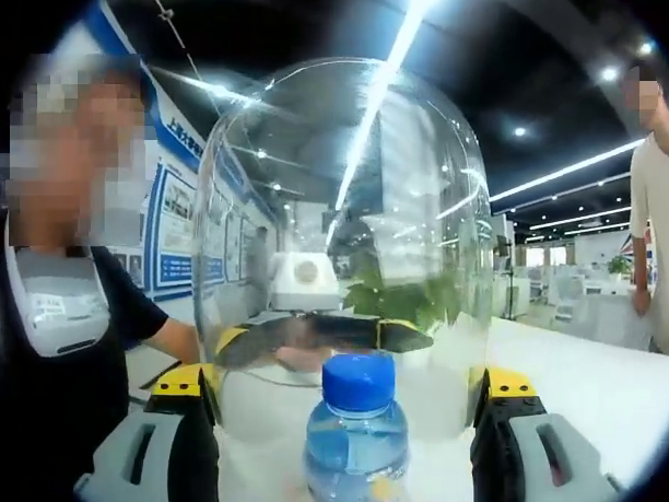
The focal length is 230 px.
Camera distance of the point at (501, 319)? No need to be exact.
91 cm
what is distance between the point at (517, 337) and the point at (196, 156)
No need to be exact.
314 cm
distance camera the point at (517, 337)
No need to be exact.
63 cm
Based on this photo, what's the distance between the point at (177, 277) and the point at (418, 63)? No need to be exact.
323 cm
Give an estimate of the distance between the point at (497, 257) and the point at (184, 142). No need to be exact.
474 cm
Is the point at (497, 257) more in the foreground than the point at (177, 277)?
no
Ranking the point at (184, 142) and the point at (418, 63) by distance from the camera, which comes out farther?
the point at (184, 142)
does the camera sit more than 520 cm from the point at (196, 156)
no
